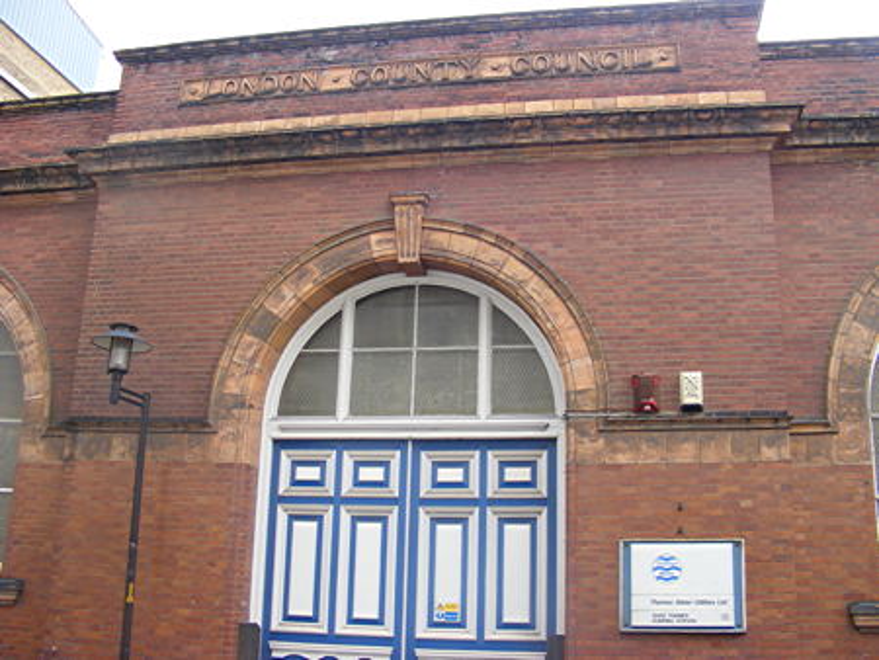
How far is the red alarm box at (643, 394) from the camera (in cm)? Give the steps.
Endpoints: (643, 374), (646, 413)
Actual span ≈ 32.3 cm
Apparent span = √((646 - 643)² + (413 - 374)²) = 39 px
Focal length ≈ 860 px
Distance from the camera = focal length · actual span / apparent span = 860 · 32.3 / 39 = 712.3 cm
